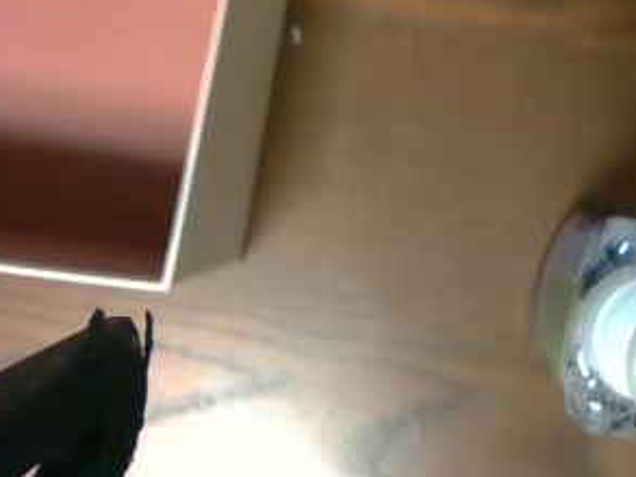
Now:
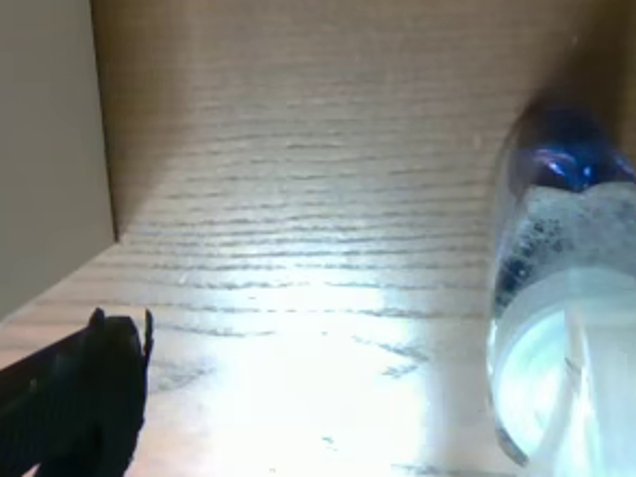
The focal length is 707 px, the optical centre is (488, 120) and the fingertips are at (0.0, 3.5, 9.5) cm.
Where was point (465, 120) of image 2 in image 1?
[529, 206]
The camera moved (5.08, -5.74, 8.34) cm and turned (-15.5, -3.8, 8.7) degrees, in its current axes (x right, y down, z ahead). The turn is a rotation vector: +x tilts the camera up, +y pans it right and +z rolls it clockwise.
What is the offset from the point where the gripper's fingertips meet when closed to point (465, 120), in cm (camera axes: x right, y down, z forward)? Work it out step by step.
Match in image 1: (529, 206)
Lens distortion: small
Corrected for the turn = (529, 206) rotated by (15.5, 3.8, -8.7) degrees = (575, 3)
Shift in y = 3 − 120 = -117 px
Pixels from centre = 3 − 120 = -117 px
Depth = (focal length × move down − pixels from centre × move ahead) ÷ shift = (707 × (-5.74) − (-117) × 8.34) ÷ (-117) = (-4058.18 − (-975.78)) ÷ (-117) = -3082.4 ÷ (-117) = 26.3 cm
Right of the camera = (x − centre x) × depth ÷ focal length = (465 − 488) × 26.3 ÷ 707 = -0.9 cm
Down from the camera = (y − centre y) × depth ÷ focal length = (120 − 120) × 26.3 ÷ 707 = 0.0 cm
From the fingertips = (right, down, depth) − fingertips = (-0.9, 0.0, 26.3) − (0.0, 3.5, 9.5) = (-0.9, -3.5, 16.8) cm
Would the fingertips close on that exact spot? no
